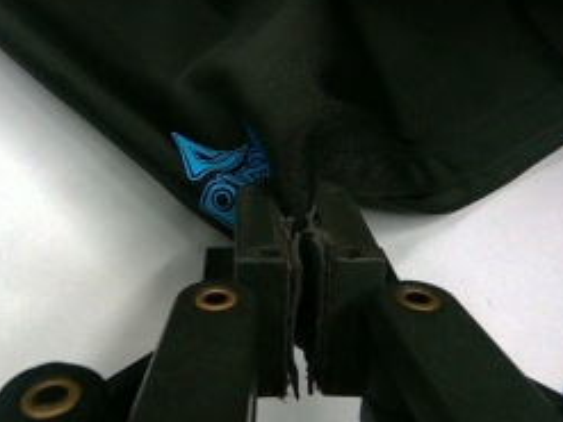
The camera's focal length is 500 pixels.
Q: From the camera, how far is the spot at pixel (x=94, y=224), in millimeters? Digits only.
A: 130
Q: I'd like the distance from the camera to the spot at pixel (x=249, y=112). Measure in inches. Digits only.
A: 4.8
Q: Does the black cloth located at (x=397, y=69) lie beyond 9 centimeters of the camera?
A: yes
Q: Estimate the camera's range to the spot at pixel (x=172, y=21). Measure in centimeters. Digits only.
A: 14.1
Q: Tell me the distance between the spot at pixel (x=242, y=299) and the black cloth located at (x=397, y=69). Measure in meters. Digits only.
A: 0.104
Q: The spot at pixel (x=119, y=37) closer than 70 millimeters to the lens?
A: no
